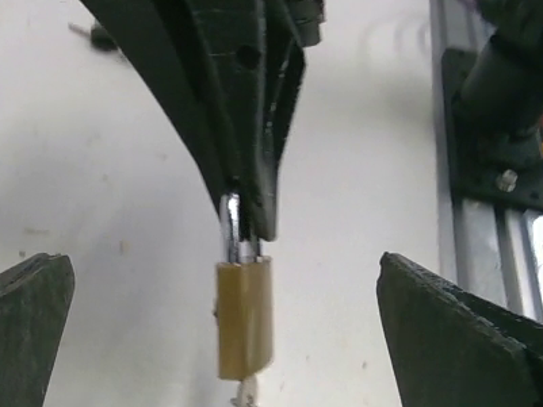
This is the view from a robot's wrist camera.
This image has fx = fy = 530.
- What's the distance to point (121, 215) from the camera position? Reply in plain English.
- Point (121, 215) appears at a camera distance of 31.0cm.
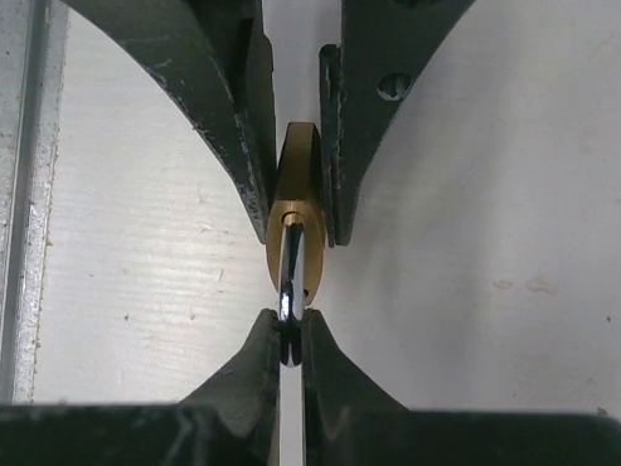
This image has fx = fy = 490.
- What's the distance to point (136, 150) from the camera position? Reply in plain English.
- Point (136, 150) appears at a camera distance of 20.4cm.
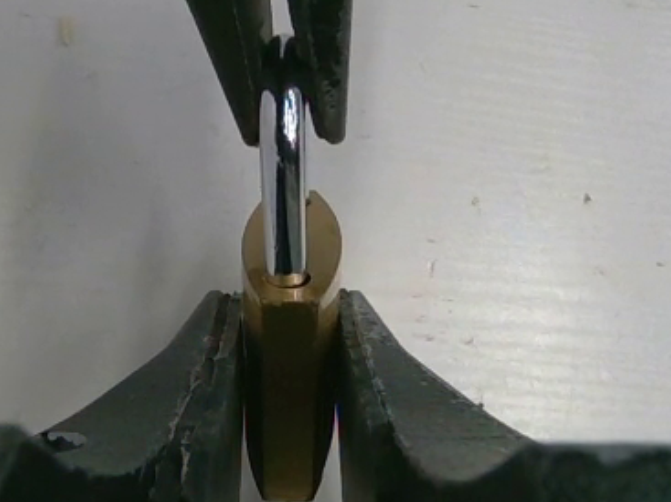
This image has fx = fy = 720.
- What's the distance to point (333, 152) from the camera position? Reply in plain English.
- Point (333, 152) appears at a camera distance of 18.3cm.
